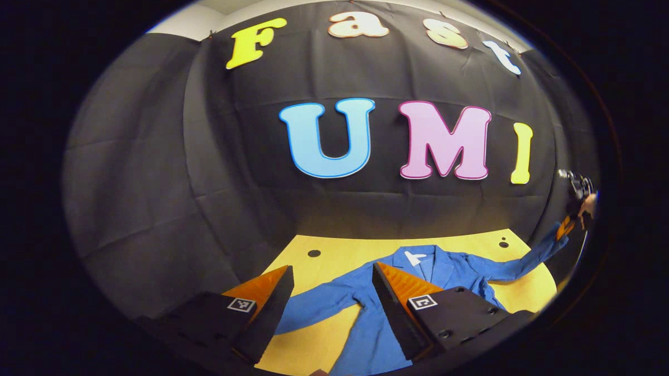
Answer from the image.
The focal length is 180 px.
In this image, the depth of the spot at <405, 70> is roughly 46 centimetres.
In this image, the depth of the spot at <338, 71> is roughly 50 centimetres.
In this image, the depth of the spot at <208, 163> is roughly 65 centimetres.
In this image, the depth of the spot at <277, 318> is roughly 8 centimetres.
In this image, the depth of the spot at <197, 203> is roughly 60 centimetres.
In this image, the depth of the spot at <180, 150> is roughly 52 centimetres.
